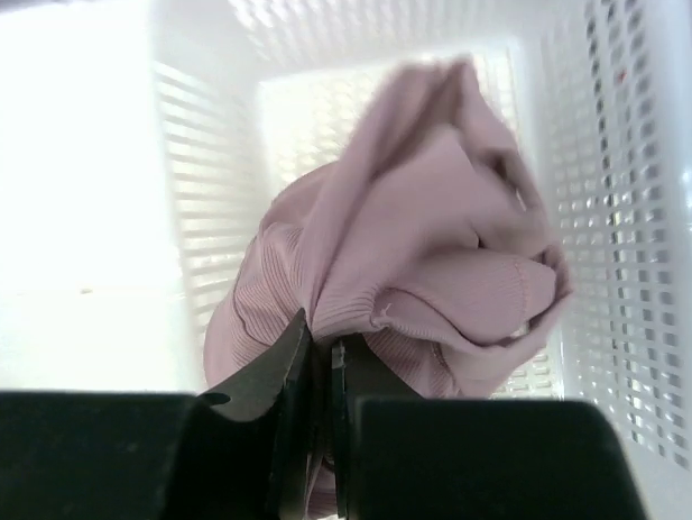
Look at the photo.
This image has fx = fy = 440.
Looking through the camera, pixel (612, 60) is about 25.2 cm away.
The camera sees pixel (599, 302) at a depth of 29.6 cm.
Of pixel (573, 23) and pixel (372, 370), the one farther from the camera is pixel (573, 23).
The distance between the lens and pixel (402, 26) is 32.1 cm.
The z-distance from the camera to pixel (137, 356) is 36.0 cm.
